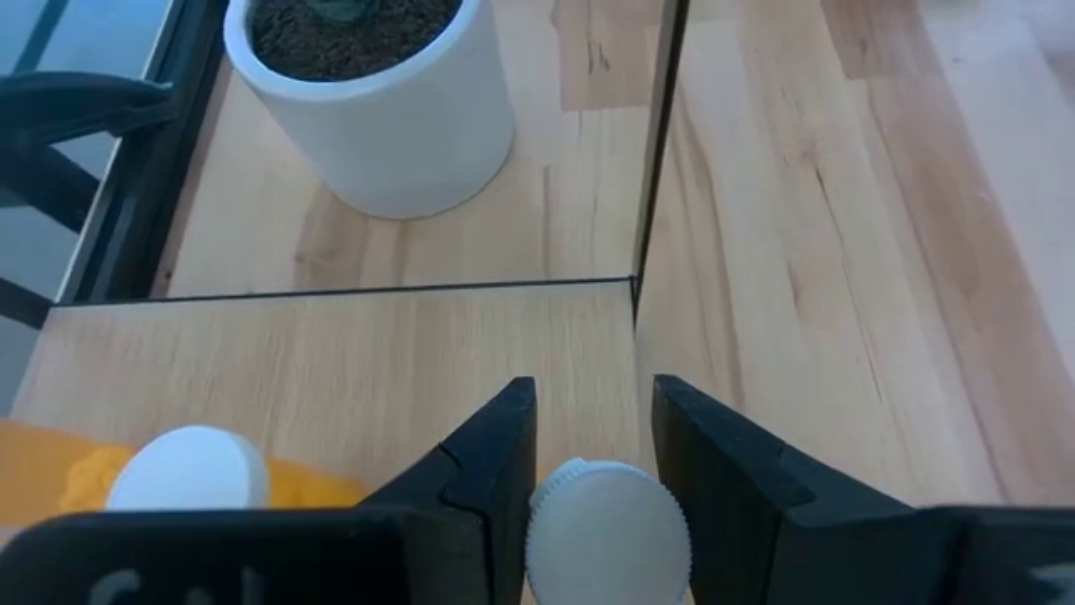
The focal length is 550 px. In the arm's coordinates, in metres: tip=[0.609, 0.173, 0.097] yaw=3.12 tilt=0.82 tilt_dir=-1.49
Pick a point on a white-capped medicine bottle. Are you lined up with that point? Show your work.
White-capped medicine bottle: at (605, 525)
Going straight down, the gripper lands at: (598, 450)
Gap right in the picture: about 0.002 m
Gap up in the picture: about -0.025 m
Picture right, in the arm's axes = (cos(yaw), sin(yaw)) = (cos(3.12), sin(3.12)) = (-1.000, 0.022)
Picture up, in the arm's axes = (-sin(yaw), cos(yaw)) = (-0.022, -1.000)
Move = gap right * picture right + gap up * picture up = 0.002 * (-1.000, 0.022) + (-0.025) * (-0.022, -1.000) = (-0.001, 0.025) m
New position = tip + move = (0.609, 0.173) + (-0.001, 0.025) = (0.608, 0.198) m
Distance to move = sqrt((-0.001)^2 + 0.025^2) = 0.025 m
Lined up (within 0.02 m)? 0.025 >= 0.02, so no
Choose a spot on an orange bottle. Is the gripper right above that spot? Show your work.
Orange bottle: at (185, 479)
Going straight down, the gripper lands at: (598, 450)
Gap right in the picture: about -0.070 m
Gap up in the picture: about -0.017 m
Picture right, in the arm's axes = (cos(yaw), sin(yaw)) = (cos(3.12), sin(3.12)) = (-1.000, 0.022)
Picture up, in the arm's axes = (-sin(yaw), cos(yaw)) = (-0.022, -1.000)
Move = gap right * picture right + gap up * picture up = -0.070 * (-1.000, 0.022) + (-0.017) * (-0.022, -1.000) = (0.070, 0.015) m
New position = tip + move = (0.609, 0.173) + (0.070, 0.015) = (0.679, 0.188) m
Distance to move = sqrt(0.070^2 + 0.015^2) = 0.072 m
Lined up (within 0.02 m)? 0.072 >= 0.02, so no
